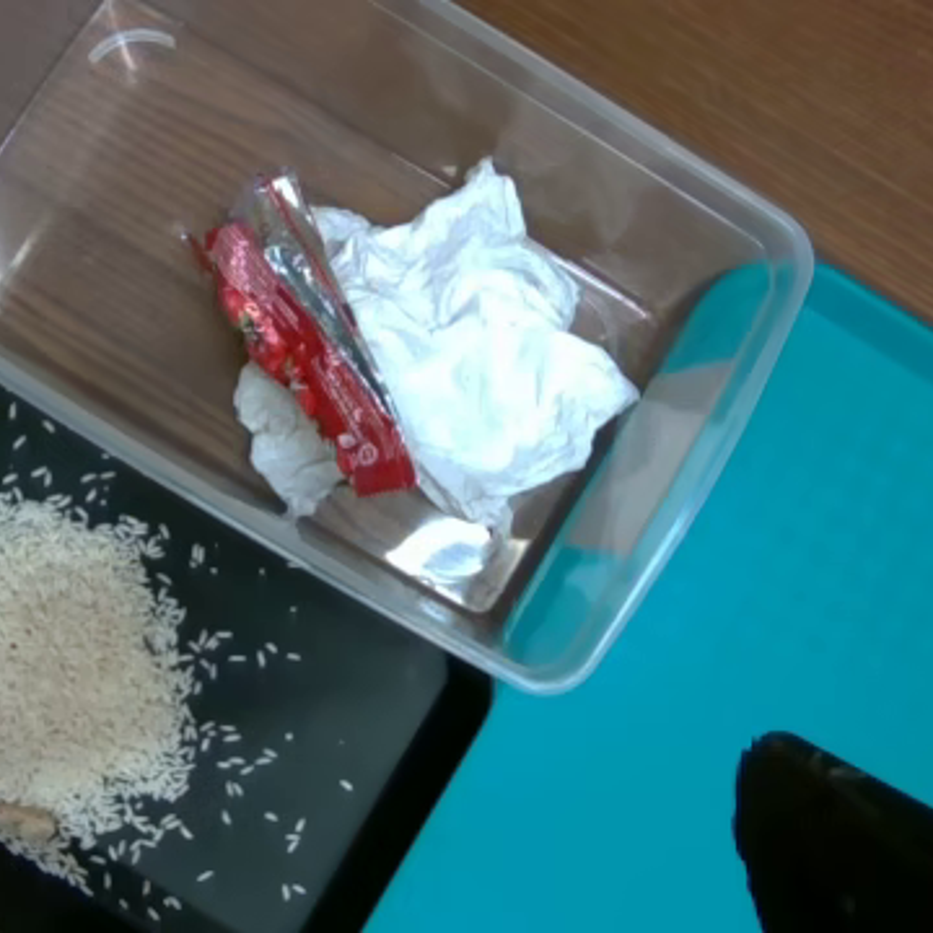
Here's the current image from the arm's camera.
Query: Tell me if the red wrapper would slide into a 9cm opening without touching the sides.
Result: yes
